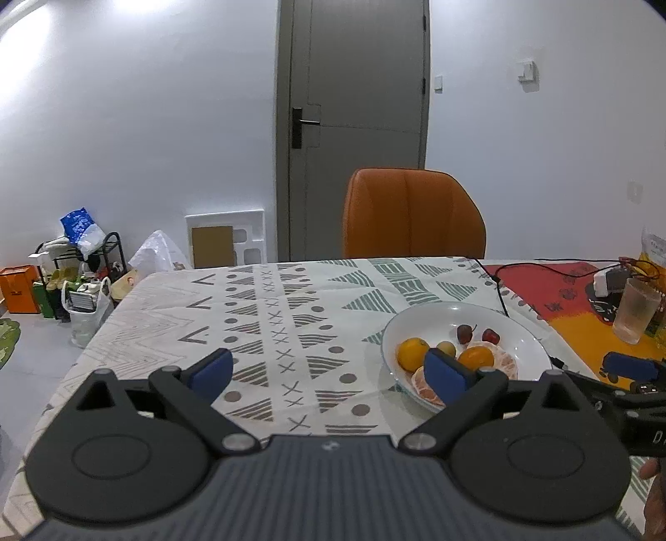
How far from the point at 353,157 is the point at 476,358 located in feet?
5.322

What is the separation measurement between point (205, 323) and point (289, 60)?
5.275 ft

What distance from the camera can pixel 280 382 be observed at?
12.80 inches

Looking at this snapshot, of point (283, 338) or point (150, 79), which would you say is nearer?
point (283, 338)

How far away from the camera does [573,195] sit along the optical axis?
786 millimetres

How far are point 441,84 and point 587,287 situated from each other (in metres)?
1.439

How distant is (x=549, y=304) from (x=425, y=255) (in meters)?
0.482

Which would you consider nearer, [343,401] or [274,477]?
[274,477]

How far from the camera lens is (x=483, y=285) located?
0.541 metres

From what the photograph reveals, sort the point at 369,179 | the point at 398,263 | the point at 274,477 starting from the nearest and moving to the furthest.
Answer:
1. the point at 274,477
2. the point at 398,263
3. the point at 369,179

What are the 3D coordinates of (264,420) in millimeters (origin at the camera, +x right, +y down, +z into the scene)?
(-65, 140, 278)

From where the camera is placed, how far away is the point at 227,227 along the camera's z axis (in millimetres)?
1699

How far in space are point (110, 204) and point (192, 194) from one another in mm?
563

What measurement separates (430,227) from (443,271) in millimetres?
374

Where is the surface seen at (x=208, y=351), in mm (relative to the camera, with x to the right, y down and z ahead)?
(-151, 91, 355)

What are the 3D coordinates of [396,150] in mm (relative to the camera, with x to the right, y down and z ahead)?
(405, -779, 1742)

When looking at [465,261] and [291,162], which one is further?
[291,162]

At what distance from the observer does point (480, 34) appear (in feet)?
3.292

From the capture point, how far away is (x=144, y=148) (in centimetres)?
143.8

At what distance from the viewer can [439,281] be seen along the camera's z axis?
553 mm

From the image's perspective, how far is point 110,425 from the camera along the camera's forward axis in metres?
0.054

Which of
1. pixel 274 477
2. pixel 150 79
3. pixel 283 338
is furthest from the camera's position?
pixel 150 79

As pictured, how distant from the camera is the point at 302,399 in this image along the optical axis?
30.6 cm
